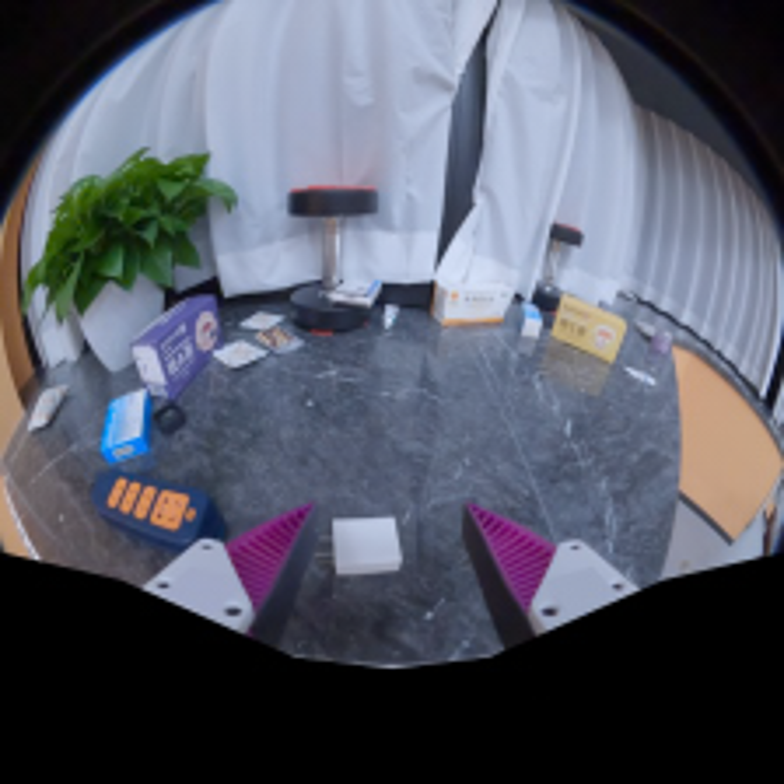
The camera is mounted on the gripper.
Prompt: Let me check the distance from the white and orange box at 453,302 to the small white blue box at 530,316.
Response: 18.6 centimetres

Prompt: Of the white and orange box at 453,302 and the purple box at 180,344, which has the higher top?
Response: the purple box

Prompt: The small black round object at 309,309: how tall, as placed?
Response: 5.2 centimetres

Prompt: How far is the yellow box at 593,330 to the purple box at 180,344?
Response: 80.1 centimetres

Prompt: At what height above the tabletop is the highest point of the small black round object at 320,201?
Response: 25.9 centimetres

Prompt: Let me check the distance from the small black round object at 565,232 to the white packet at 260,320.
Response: 81.7 centimetres

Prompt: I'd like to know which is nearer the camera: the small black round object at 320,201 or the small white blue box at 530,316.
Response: the small black round object

